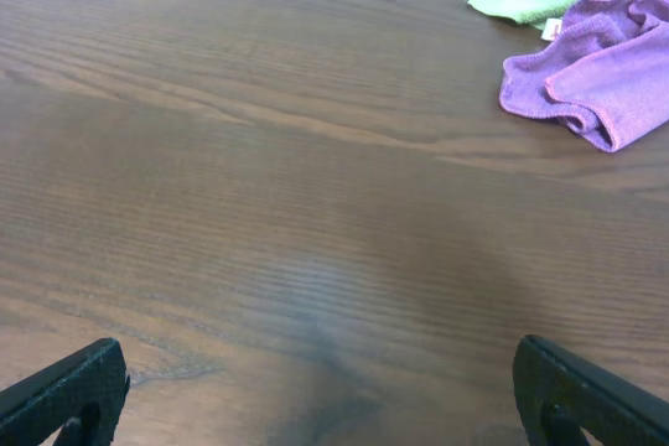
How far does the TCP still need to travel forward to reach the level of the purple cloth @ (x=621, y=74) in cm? 29.8
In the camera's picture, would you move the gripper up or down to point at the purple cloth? up
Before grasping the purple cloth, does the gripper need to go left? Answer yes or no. No
